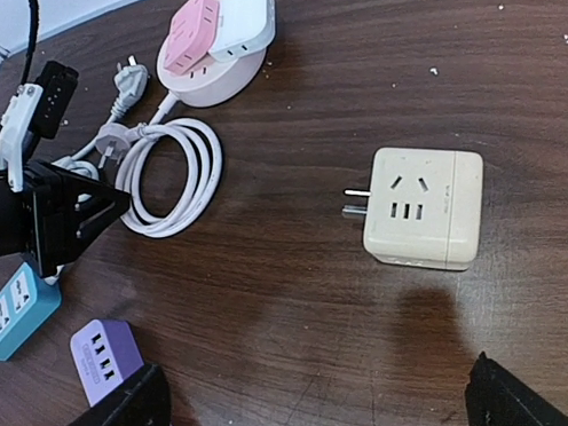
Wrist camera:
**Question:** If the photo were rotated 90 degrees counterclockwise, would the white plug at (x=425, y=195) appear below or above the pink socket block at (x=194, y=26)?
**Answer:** above

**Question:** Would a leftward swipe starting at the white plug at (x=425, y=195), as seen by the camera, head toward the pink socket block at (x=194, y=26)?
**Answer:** yes

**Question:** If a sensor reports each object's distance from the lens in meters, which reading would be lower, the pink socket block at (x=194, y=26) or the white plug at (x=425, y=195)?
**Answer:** the white plug

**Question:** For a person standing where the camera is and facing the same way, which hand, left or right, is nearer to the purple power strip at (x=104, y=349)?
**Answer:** left

